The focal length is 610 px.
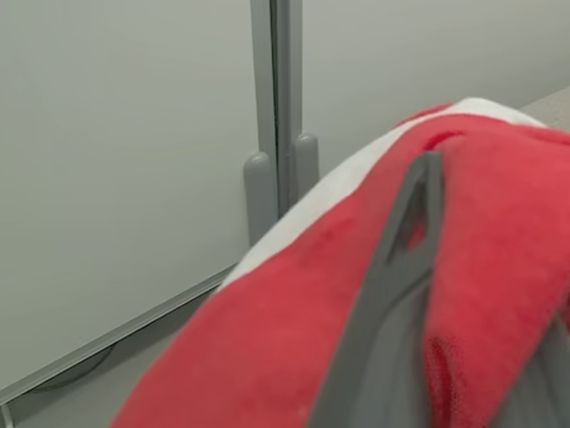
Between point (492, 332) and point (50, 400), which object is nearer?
point (492, 332)

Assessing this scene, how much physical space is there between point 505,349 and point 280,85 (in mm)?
767

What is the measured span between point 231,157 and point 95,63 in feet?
0.70

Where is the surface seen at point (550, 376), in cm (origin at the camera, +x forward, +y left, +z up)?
(6.7, -3.0, -1.9)

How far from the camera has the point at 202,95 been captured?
2.465ft

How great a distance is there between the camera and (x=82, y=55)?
65.0cm

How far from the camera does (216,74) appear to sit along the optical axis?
0.75 meters

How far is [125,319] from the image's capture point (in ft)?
2.78

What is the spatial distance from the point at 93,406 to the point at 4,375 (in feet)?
0.40

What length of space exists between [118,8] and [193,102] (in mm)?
140

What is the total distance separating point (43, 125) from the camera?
0.67 meters

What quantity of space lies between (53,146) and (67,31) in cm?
11.8

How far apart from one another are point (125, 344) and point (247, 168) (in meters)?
0.29

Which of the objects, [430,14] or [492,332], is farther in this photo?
[430,14]

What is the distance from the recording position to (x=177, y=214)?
32.07 inches

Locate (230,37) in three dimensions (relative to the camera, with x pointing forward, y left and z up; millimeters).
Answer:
(736, 63, 207)

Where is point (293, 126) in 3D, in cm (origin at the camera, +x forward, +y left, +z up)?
(85.8, -1.2, 12.0)

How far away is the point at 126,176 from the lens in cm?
74.6

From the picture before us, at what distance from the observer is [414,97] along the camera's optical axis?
97.1 cm

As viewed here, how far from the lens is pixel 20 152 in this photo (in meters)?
0.67
